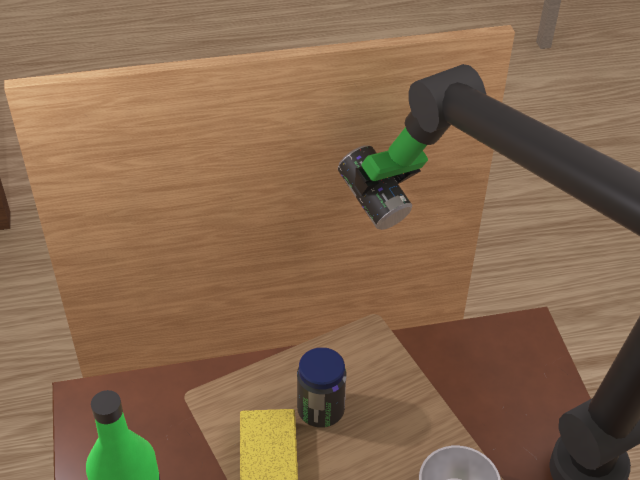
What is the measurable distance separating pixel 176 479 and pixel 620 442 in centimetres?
55.8

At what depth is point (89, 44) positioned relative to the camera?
10.119 feet

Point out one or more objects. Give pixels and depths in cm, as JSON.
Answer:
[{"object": "jar", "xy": [321, 387], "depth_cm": 126.6}]

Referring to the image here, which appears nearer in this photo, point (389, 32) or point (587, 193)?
point (587, 193)

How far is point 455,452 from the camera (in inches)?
49.94

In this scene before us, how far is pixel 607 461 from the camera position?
1.192 metres

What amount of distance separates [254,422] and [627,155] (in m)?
1.788

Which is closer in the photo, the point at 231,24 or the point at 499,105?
the point at 499,105

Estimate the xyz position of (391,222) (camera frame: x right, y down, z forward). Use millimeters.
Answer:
(111, -27, 1528)

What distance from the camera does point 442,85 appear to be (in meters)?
1.350

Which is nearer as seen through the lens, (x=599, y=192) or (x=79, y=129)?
(x=599, y=192)

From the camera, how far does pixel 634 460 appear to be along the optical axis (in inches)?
81.30

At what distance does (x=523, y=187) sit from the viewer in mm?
2647

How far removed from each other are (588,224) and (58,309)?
1347 mm

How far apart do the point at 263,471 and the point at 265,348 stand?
68.0 cm

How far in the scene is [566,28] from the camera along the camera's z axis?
317.4 cm

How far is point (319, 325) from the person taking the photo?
1906 mm

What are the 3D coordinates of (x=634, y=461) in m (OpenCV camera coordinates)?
(0.658, 0.463, 2.063)
